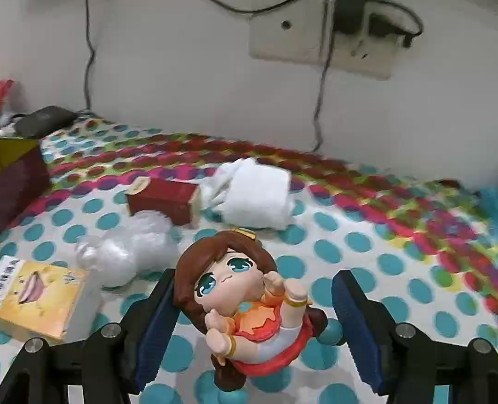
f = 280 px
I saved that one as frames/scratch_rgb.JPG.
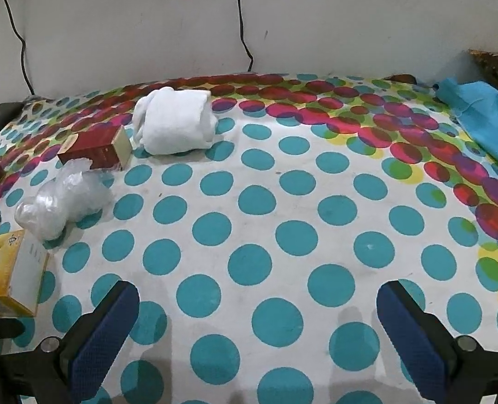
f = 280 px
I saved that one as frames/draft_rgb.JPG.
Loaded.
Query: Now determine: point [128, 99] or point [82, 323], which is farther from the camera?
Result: Point [128, 99].
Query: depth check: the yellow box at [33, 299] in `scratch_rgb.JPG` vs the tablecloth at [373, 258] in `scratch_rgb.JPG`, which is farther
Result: The tablecloth.
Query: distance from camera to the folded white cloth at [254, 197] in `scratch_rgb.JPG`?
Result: Approx. 8.5 in.
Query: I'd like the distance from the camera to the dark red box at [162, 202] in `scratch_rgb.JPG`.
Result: Approx. 8.7 in.
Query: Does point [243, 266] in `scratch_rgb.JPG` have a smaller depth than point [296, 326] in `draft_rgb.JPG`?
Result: Yes.
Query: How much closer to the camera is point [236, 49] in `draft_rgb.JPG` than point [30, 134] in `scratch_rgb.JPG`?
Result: 2.2 in.
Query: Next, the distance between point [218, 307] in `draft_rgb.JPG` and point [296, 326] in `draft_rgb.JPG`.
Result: Approx. 1.6 in.
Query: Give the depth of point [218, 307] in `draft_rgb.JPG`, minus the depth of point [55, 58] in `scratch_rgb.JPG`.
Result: -10.6 in.
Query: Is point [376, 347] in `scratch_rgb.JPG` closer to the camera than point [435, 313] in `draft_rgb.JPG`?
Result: Yes.
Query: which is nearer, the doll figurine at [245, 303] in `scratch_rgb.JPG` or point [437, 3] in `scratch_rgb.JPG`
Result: The doll figurine at [245, 303] in `scratch_rgb.JPG`.
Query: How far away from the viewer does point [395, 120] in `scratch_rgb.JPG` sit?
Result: Approx. 11.9 in.
